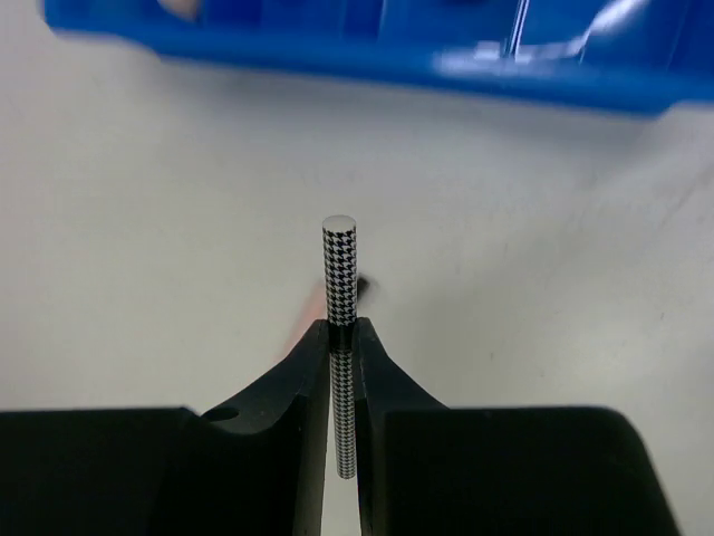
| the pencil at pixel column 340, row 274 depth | 134mm |
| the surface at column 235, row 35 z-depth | 201mm |
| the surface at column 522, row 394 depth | 291mm |
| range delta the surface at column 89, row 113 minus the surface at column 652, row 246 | 96mm |
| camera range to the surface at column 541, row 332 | 278mm |
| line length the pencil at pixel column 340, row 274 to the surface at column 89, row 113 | 320mm |
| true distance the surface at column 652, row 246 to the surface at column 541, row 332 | 79mm |
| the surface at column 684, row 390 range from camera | 260mm |
